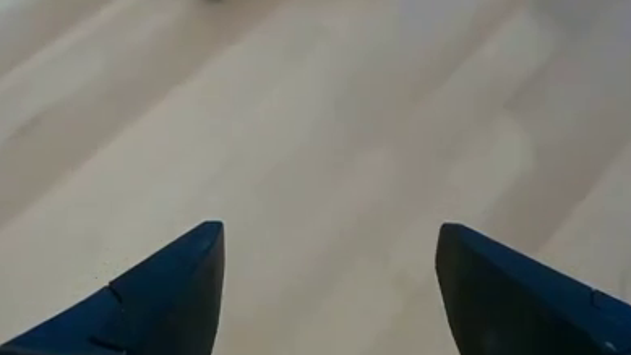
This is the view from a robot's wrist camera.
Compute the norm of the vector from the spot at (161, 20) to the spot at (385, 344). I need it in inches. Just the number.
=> 11.9
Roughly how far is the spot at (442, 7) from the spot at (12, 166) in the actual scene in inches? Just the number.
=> 14.5
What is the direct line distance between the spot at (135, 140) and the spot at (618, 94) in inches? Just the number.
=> 15.8
